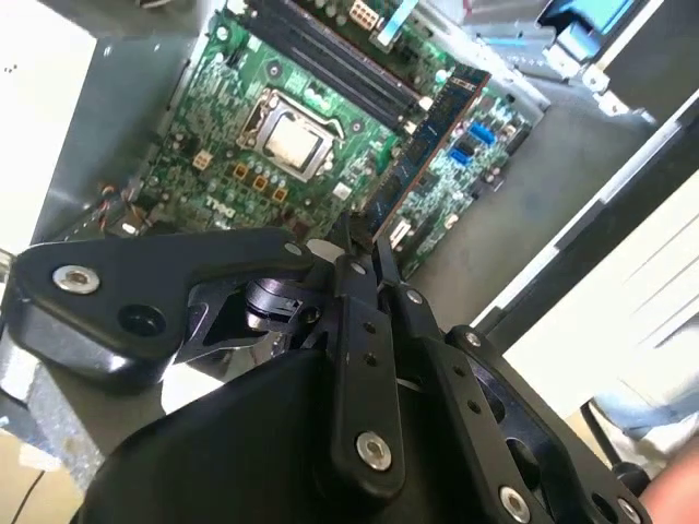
Of the point at <345, 122> and the point at <125, 382>, the camera is closer to the point at <125, 382>.
The green motherboard located at <208, 164> is at a depth of 14.1 in.
Of the point at <58, 276> and the ram located at <431, 135>, the shallower in depth is the point at <58, 276>.
